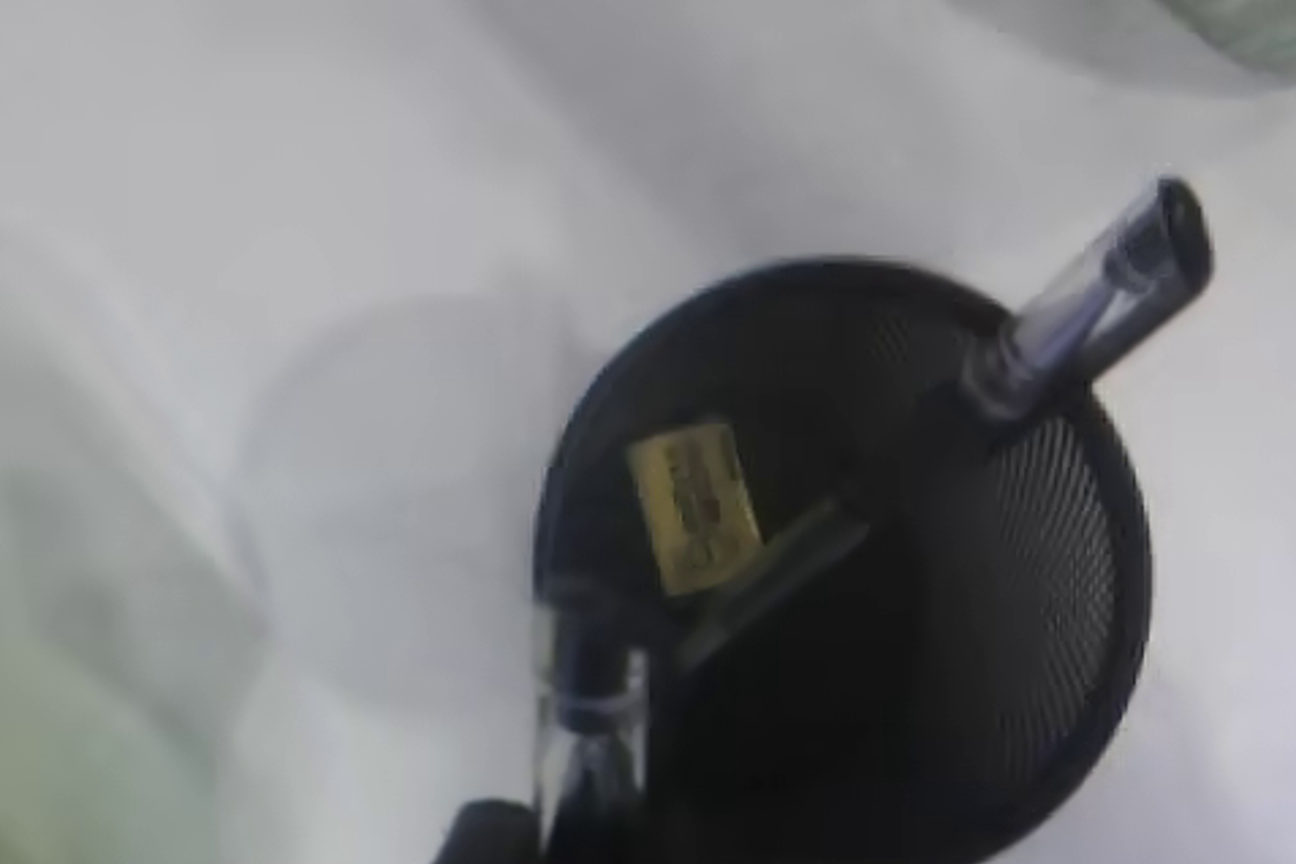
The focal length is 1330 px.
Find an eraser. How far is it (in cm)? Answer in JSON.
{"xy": [694, 501], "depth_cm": 26.4}
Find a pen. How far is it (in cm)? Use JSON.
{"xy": [588, 694], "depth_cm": 10.6}
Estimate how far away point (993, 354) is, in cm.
18.2
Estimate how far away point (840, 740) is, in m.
0.252
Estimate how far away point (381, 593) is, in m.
0.280
